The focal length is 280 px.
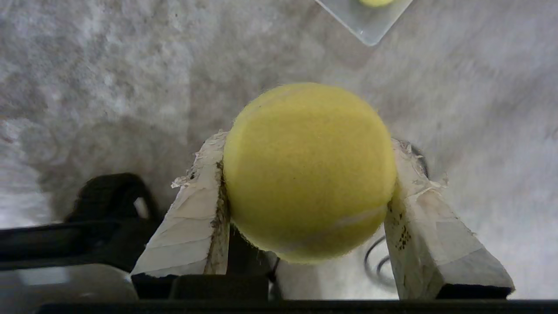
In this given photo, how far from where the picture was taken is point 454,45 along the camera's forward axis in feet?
1.39

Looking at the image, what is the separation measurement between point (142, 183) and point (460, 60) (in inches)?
23.33

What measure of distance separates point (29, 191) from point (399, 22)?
29.62 inches

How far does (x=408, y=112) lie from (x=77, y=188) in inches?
25.37

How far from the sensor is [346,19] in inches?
16.03

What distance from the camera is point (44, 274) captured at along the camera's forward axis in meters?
0.30

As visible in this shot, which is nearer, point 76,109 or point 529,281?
point 76,109

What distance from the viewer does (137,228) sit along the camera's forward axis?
1.170 ft

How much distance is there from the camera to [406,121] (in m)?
0.48

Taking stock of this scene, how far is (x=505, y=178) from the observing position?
0.53 m

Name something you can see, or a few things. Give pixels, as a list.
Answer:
- tennis ball (307, 172)

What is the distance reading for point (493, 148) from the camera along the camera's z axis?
1.641 feet

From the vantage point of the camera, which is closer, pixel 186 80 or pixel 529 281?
pixel 186 80

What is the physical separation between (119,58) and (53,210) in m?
0.38

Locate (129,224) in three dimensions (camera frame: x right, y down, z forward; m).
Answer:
(-0.194, 0.086, 0.361)

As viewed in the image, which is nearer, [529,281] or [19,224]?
[19,224]

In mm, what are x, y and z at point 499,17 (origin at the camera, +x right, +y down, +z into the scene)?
(324, -207, 407)

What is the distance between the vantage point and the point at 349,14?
1.339 feet
